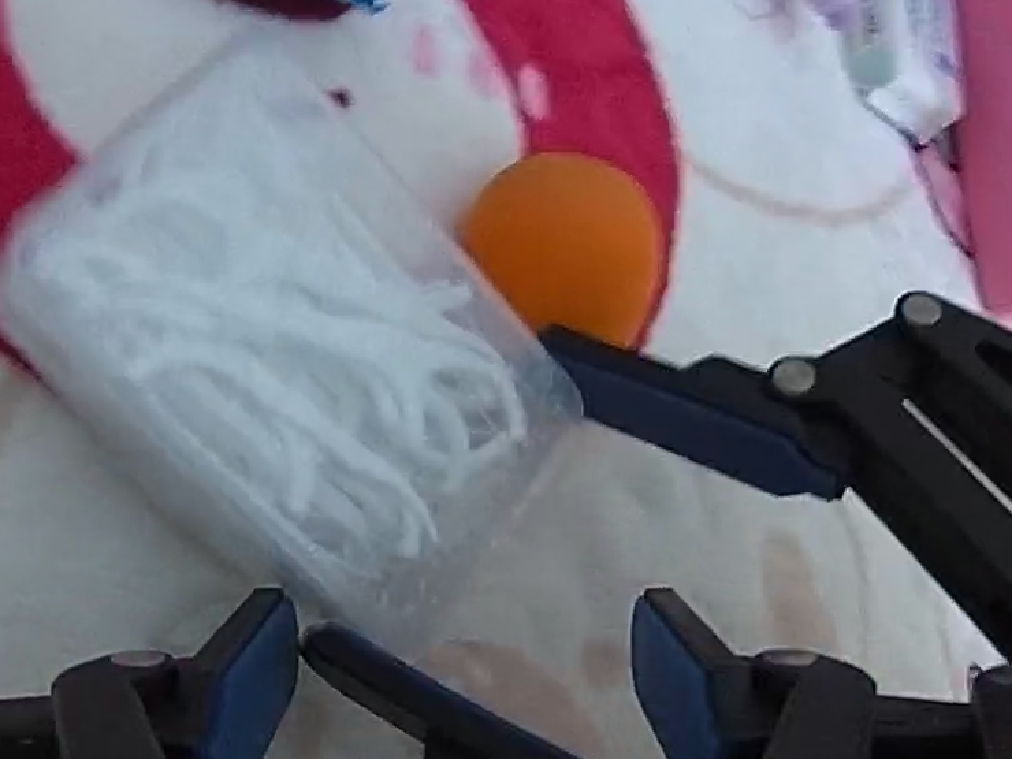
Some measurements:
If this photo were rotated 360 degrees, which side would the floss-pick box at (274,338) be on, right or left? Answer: Left.
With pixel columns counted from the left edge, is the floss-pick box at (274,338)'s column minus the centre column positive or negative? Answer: Negative.
